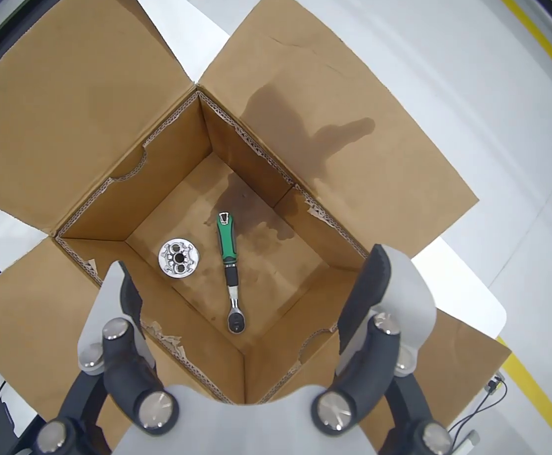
The depth of the brown cardboard box seen at 94,100 is 0.200 m.
The camera is separated from the green-handled ratchet wrench seen at 225,254 by 0.378 m.
The spot at 318,288 is at a depth of 0.394 m.
The spot at 212,301 lies at roughly 0.392 m from the camera.
Seen from the camera, the spot at 161,312 lies at a depth of 0.287 m.
From the lens, the spot at 408,63 is about 1.243 m away.
Relative to the camera, the spot at 37,399 sits at a depth of 0.184 m.
From where the picture was taken, the spot at 294,362 is about 0.273 m away.
